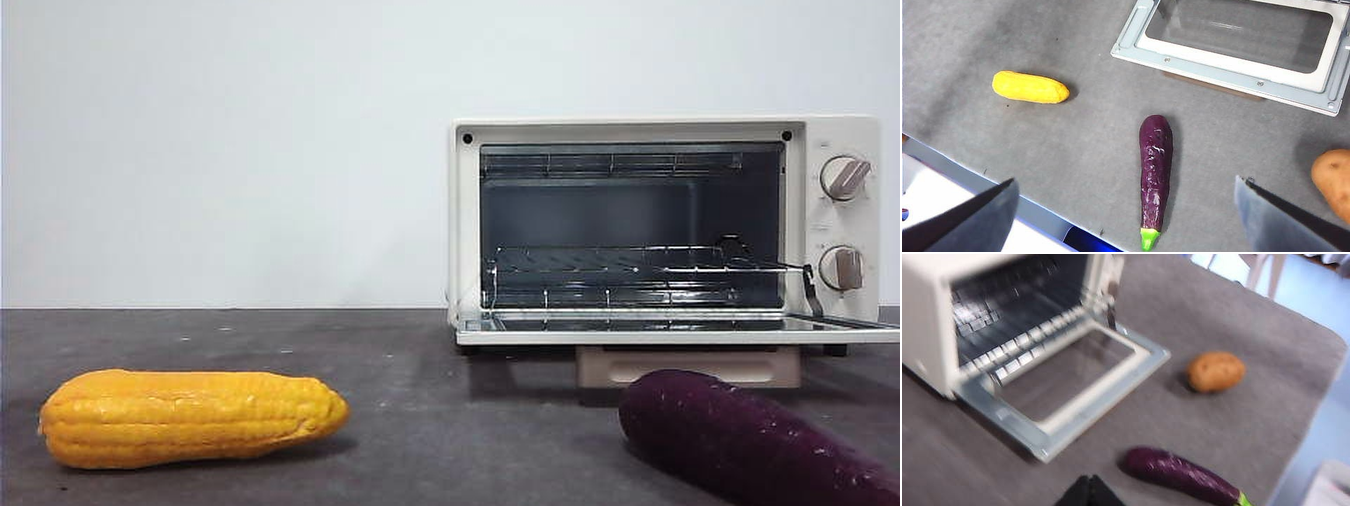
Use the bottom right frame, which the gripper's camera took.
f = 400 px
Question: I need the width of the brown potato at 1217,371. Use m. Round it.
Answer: 0.06 meters.

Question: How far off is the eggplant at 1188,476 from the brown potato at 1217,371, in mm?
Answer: 199 millimeters.

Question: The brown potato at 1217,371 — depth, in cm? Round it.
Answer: 61 centimeters.

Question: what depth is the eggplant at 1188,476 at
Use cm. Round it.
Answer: 48 centimeters.

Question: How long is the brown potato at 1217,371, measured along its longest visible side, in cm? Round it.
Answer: 9 centimeters.

